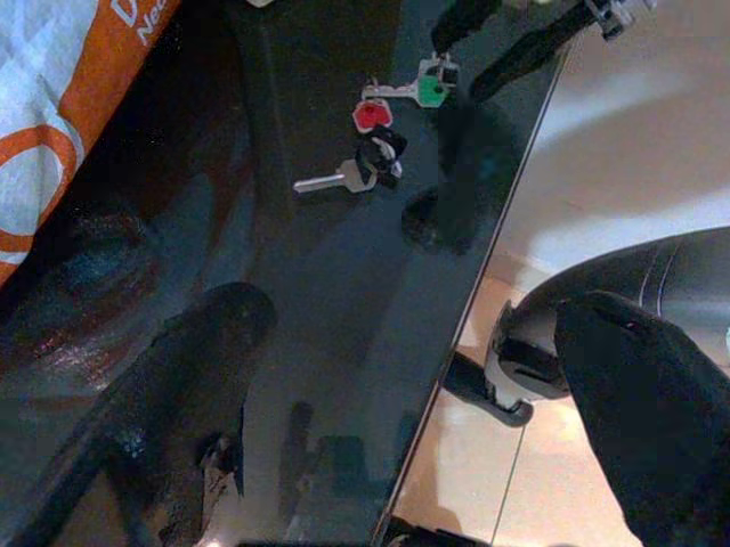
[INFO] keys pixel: column 382, row 131
